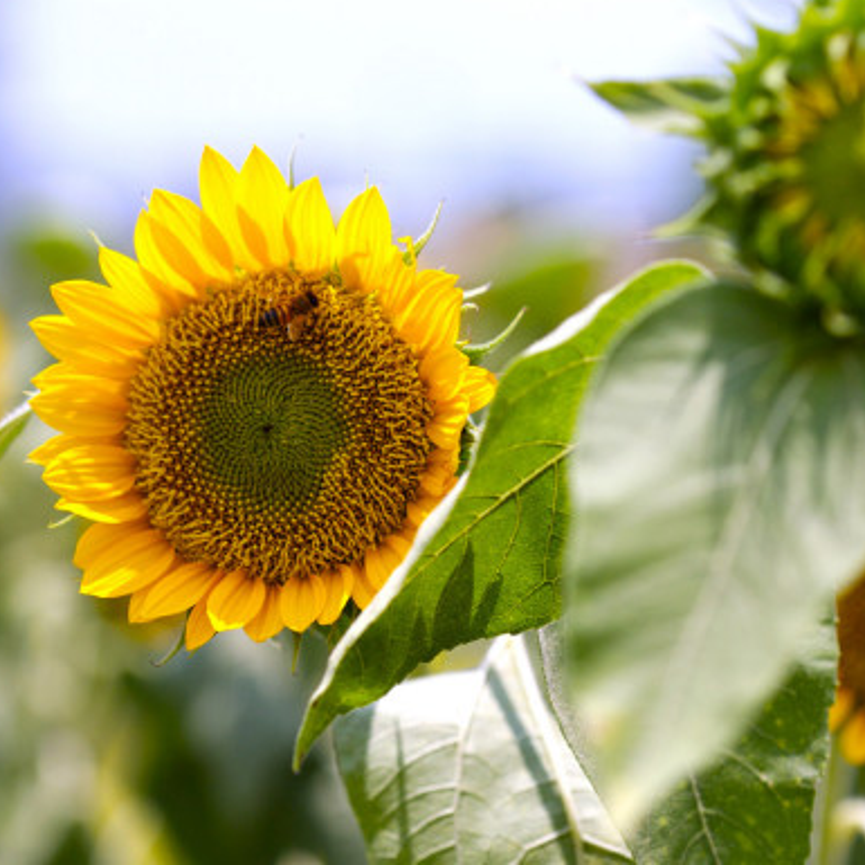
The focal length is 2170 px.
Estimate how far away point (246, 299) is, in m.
0.651
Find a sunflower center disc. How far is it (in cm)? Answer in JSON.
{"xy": [279, 428], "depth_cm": 66.7}
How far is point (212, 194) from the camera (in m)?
0.628
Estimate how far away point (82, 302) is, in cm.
63.0
